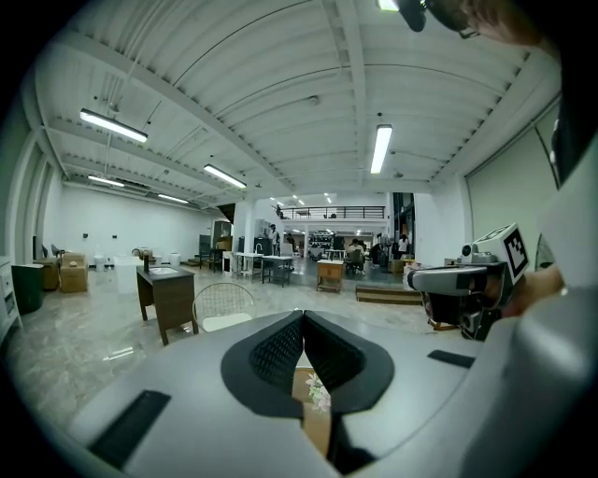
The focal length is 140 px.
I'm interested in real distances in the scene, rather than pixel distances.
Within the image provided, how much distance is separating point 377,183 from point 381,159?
161.0cm

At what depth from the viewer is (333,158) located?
2600mm

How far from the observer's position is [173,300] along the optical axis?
1089 millimetres

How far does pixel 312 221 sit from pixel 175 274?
4.73 m

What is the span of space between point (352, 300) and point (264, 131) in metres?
3.67

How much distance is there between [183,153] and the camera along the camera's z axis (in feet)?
7.25

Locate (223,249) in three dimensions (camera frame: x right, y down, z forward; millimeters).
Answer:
(-2891, 375, 4967)

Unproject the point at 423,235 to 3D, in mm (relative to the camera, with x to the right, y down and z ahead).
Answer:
(3659, -123, 3405)

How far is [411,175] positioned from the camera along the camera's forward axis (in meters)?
2.71

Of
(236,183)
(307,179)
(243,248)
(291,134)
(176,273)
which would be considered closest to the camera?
(176,273)

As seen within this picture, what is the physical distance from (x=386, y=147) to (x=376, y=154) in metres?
0.21

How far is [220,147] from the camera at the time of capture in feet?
7.36

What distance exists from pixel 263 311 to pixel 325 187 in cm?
343.5

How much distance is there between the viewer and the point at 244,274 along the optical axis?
178.74 inches

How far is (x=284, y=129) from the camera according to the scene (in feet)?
6.17

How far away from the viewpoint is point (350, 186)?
3575mm

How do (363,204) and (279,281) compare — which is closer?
(279,281)

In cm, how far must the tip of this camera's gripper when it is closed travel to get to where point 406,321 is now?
273.2

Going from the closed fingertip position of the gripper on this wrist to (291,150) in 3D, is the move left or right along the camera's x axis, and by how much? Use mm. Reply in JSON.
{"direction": "left", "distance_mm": 165}

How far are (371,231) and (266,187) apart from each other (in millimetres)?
4130

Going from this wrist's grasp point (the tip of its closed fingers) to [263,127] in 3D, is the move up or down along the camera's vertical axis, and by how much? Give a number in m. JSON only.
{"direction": "up", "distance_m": 1.813}

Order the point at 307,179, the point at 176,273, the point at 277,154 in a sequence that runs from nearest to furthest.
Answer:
the point at 176,273, the point at 277,154, the point at 307,179

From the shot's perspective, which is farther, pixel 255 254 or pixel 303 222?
pixel 303 222

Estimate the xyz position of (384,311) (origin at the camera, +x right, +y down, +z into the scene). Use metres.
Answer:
(1.573, 1.339, 2.246)

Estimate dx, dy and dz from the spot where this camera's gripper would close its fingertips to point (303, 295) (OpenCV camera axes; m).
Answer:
(0.062, 1.239, 3.032)

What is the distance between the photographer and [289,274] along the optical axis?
157.33 inches

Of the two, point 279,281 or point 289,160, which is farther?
point 279,281
